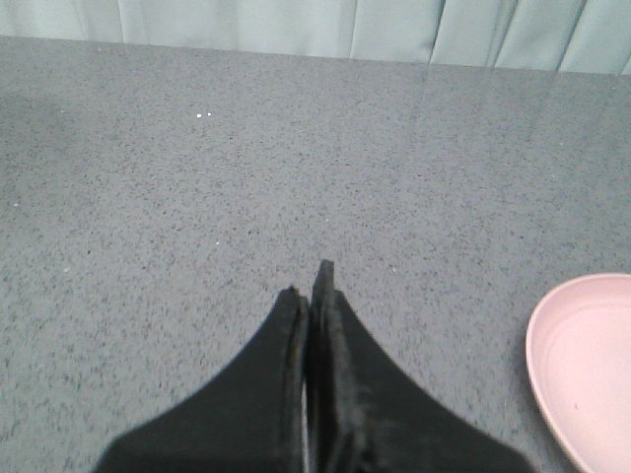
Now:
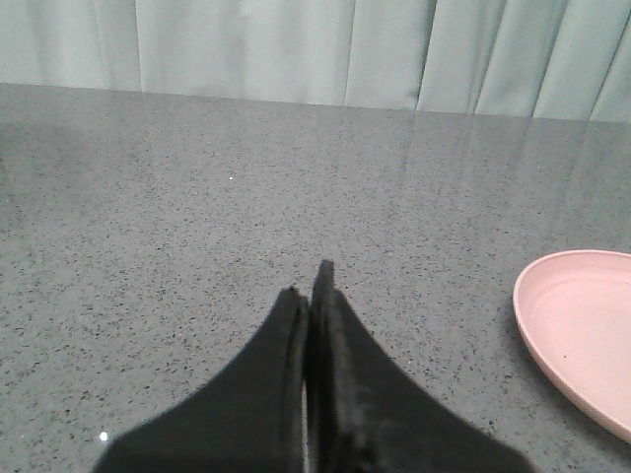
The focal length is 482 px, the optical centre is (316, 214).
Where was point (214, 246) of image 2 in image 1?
[204, 263]
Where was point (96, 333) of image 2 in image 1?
[77, 385]
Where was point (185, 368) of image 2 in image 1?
hidden
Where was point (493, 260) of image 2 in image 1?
[505, 277]
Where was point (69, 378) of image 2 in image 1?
[50, 446]
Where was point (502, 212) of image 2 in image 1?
[518, 208]
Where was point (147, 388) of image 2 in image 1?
hidden
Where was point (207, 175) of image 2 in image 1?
[197, 163]
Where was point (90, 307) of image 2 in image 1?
[70, 350]
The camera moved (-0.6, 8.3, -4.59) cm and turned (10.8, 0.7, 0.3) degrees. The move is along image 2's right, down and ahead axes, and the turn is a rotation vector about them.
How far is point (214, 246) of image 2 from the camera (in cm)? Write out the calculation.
In image 1: (204, 263)
Lens distortion: small
With the camera's turn undone = (204, 263) rotated by (-10.8, -0.7, -0.3) degrees = (194, 359)
Shift in y = 359 - 246 = 113 px
Pixels from centre = 359 - 214 = 145 px
Depth = (focal length * move down - pixels from centre * move ahead) / shift = (482 * 8.3 - 145 * (-4.59)) / 113 = (4000.6 - (-665.55)) / 113 = 4666.15 / 113 = 41.3 cm
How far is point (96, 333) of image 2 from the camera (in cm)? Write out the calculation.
In image 1: (77, 385)
Lens distortion: small
With the camera's turn undone = (77, 385) rotated by (-10.8, -0.7, -0.3) degrees = (48, 499)
Shift in y = 499 - 333 = 166 px
Pixels from centre = 499 - 214 = 285 px
Depth = (focal length * move down - pixels from centre * move ahead) / shift = (482 * 8.3 - 285 * (-4.59)) / 166 = (4000.6 - (-1308.15)) / 166 = 5308.75 / 166 = 32.0 cm
